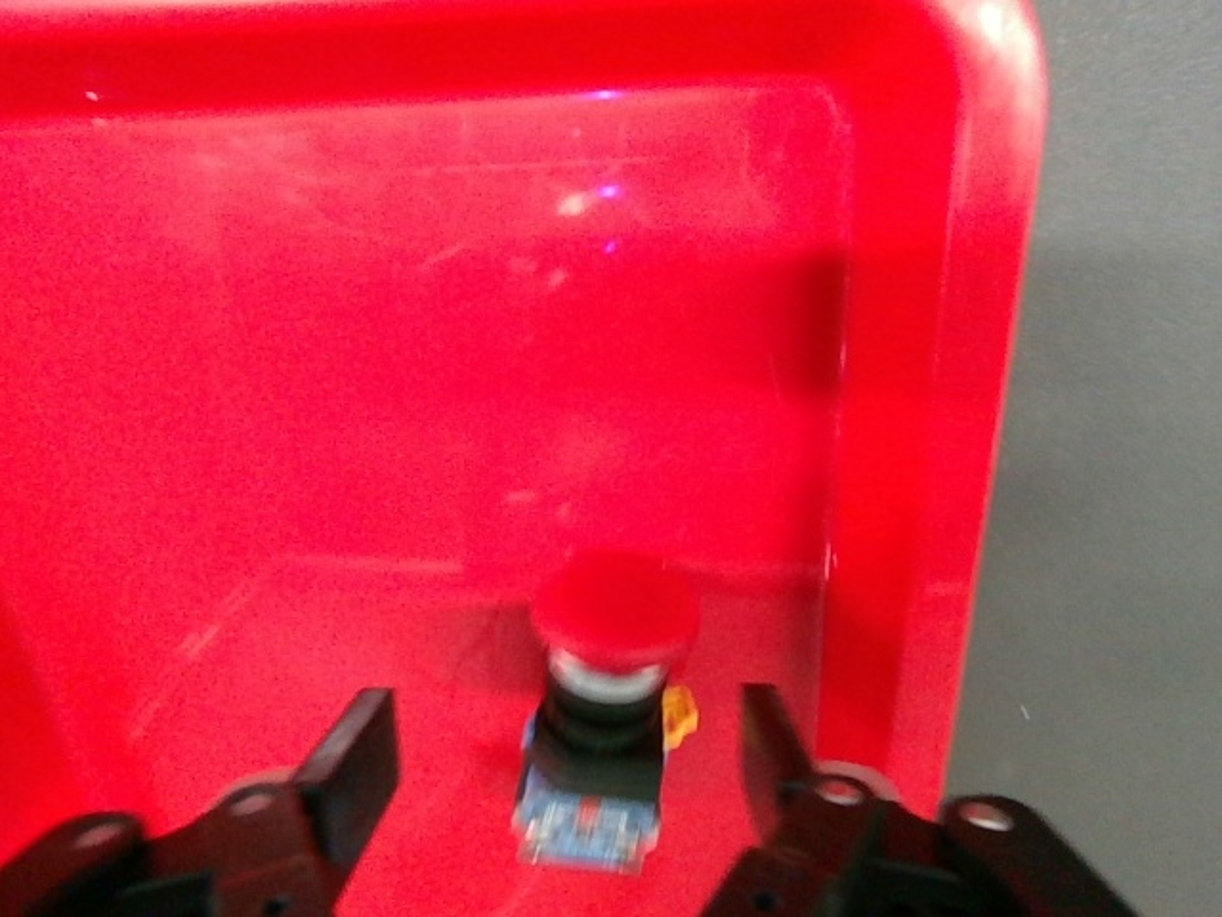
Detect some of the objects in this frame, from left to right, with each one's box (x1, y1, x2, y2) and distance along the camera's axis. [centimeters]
- red plastic bin: [0, 0, 1044, 917]; 16.8 cm
- red emergency stop button: [533, 550, 699, 672]; 17.4 cm

